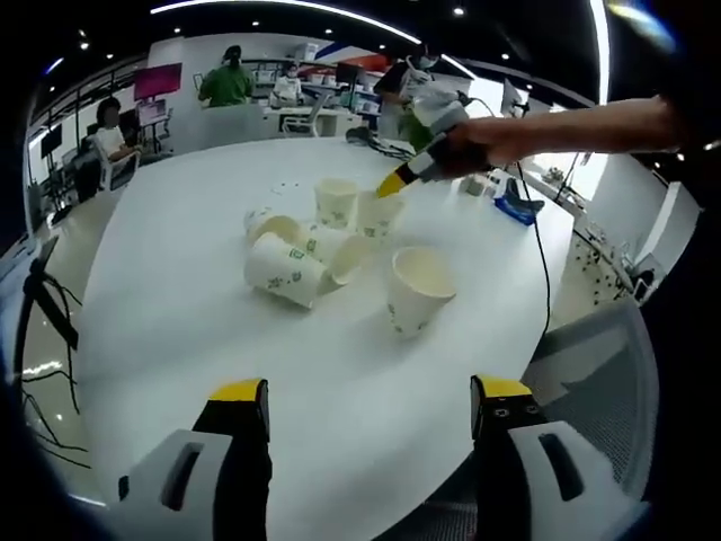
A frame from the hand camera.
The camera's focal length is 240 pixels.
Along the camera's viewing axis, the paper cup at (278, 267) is 246 millimeters out.
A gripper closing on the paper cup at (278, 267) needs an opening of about 60 millimeters.
